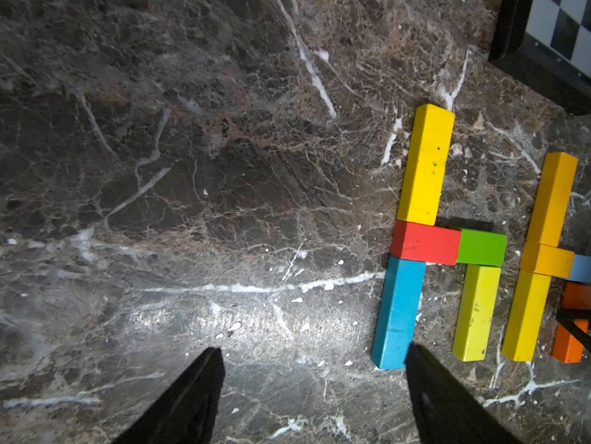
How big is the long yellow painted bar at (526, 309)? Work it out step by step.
Actual span ≈ 9.0 cm
Edge pixels: (515, 361), (535, 274)
Apparent span = √((535 − 515)² + (361 − 274)²) = 89 px
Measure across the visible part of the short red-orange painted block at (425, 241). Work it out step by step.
Actual span ≈ 2.9 cm
Edge pixels: (422, 261), (429, 226)
Apparent span = √((429 − 422)² + (261 − 226)²) = 36 px
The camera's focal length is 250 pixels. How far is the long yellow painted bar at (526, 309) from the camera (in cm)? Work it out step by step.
Distance = focal length × actual span / apparent span = 250 × 9.0 / 89 = 25.3 cm
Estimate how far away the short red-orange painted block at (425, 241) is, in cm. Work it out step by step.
Distance = focal length × actual span / apparent span = 250 × 2.9 / 36 = 20.1 cm
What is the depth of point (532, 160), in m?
0.262
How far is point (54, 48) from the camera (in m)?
0.137
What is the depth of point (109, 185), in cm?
15.1
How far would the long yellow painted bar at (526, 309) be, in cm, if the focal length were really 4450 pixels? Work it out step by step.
Distance = focal length × actual span / apparent span = 4450 × 9.0 / 89 = 450.0 cm
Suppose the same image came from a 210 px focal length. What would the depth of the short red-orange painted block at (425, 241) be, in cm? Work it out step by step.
Distance = focal length × actual span / apparent span = 210 × 2.9 / 36 = 16.9 cm
